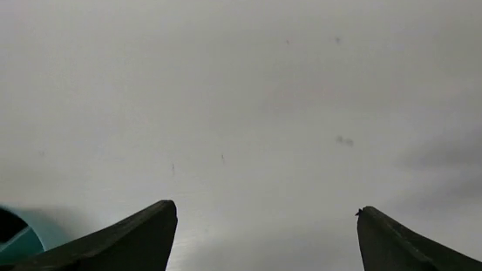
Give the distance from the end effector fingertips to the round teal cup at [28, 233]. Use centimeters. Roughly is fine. Around 27 cm.
